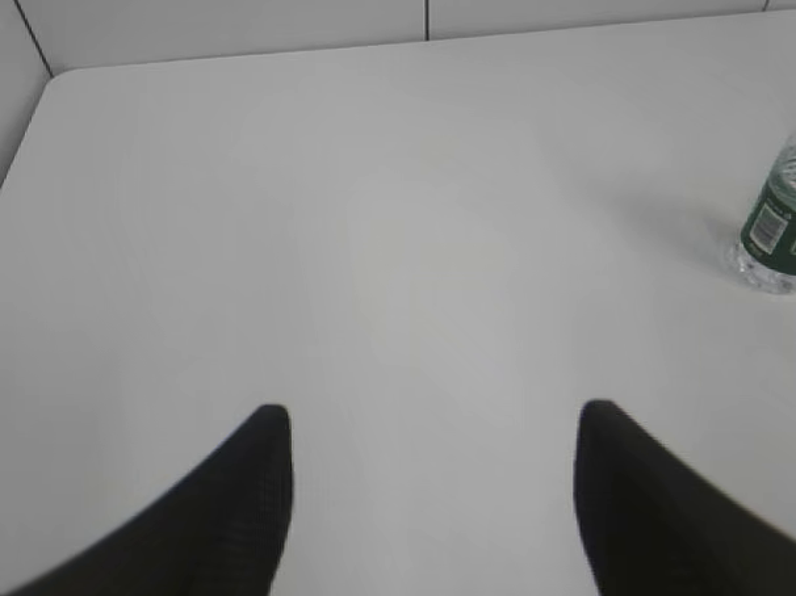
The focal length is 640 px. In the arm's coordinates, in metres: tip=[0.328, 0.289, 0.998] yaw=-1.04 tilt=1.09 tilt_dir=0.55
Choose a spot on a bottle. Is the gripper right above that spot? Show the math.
Bottle: pixel (790, 239)
Where the gripper would land: below the image
Gap right in the image ≈ 0.230 m
Gap up in the image ≈ 0.244 m
Image right, in the arm's axes = (cos(yaw), sin(yaw)) = (cos(-1.04), sin(-1.04)) = (0.506, -0.862)
Image up, in the arm's axes = (-sin(yaw), cos(yaw)) = (0.862, 0.506)
Move = gap right × image right + gap up × image up = 0.230 × (0.506, -0.862) + 0.244 × (0.862, 0.506) = (0.327, -0.075) m
Target = tip + move = (0.328, 0.289) + (0.327, -0.075) = (0.655, 0.214) m
Distance to move = √(0.327² + (-0.075)²) = 0.335 m
Lined up (within 0.02 m)? 0.335 ≥ 0.02, so no
